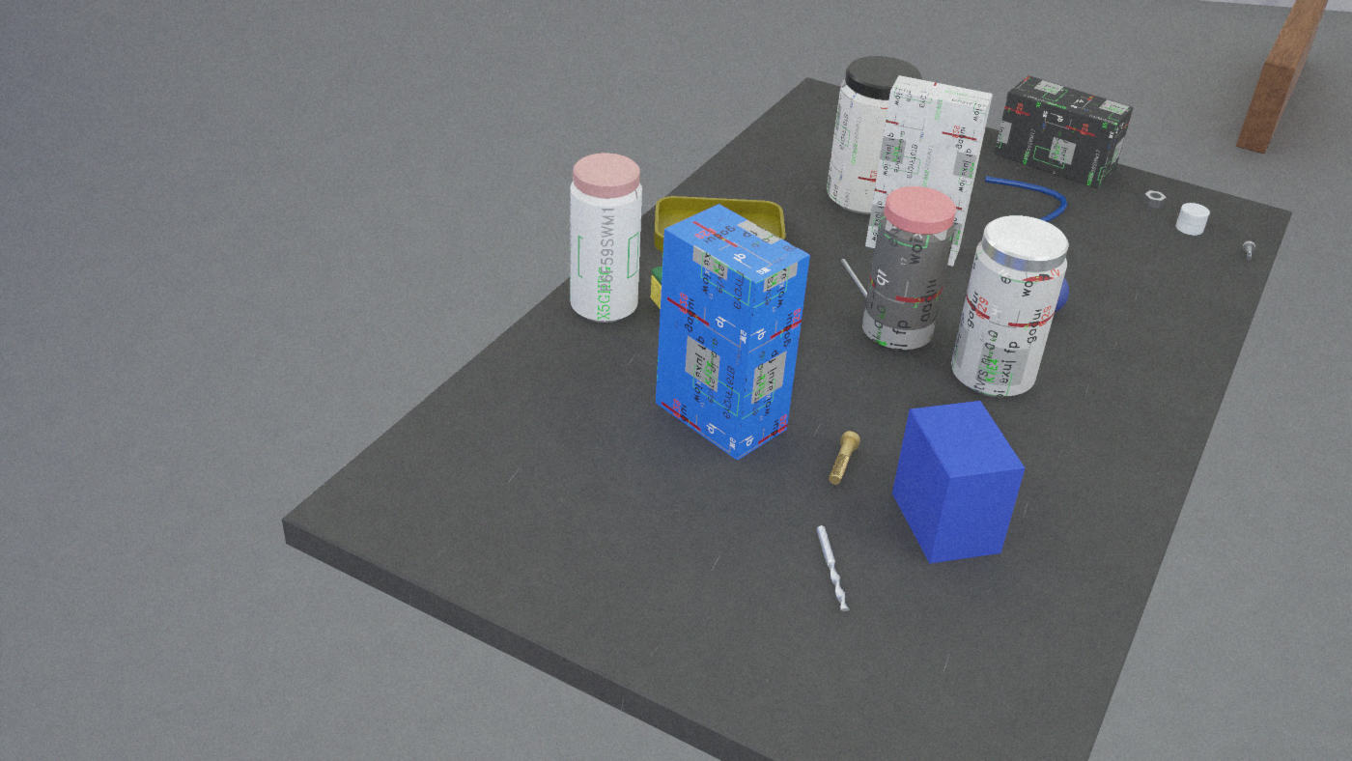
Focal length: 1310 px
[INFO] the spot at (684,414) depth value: 108.5 centimeters
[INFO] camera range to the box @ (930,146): 123.9 centimeters
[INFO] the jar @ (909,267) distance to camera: 112.6 centimeters
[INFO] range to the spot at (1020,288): 106.4 centimeters
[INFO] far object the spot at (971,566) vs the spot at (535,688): The spot at (535,688)
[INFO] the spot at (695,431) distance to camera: 108.2 centimeters
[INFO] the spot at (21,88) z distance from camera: 347.4 centimeters
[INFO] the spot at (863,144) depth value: 132.4 centimeters
